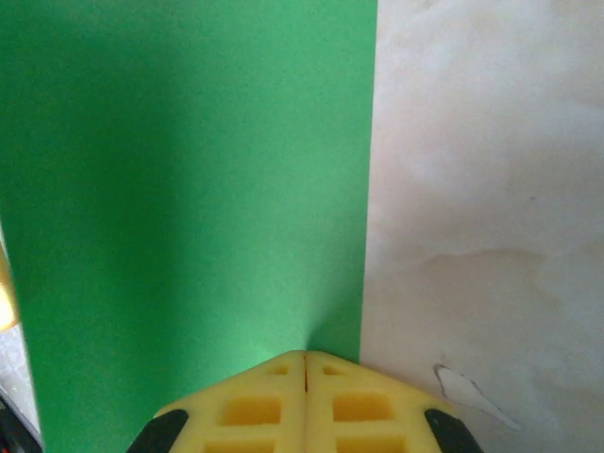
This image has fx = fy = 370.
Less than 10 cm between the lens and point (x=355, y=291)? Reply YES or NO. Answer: YES.
